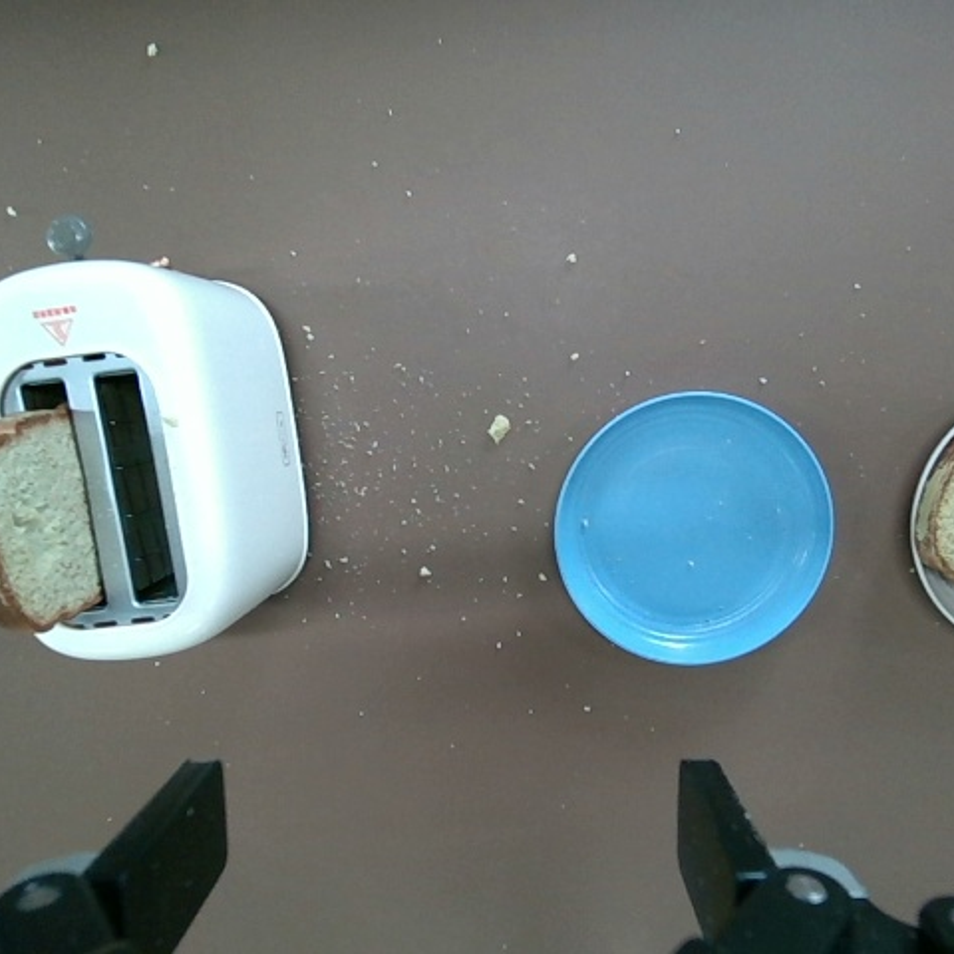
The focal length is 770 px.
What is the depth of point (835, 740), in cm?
58.8
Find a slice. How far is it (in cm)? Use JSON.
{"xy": [16, 515], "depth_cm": 36.8}
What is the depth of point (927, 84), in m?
0.52
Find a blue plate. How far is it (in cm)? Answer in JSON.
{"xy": [692, 517], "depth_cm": 56.2}
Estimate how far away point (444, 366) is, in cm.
56.1
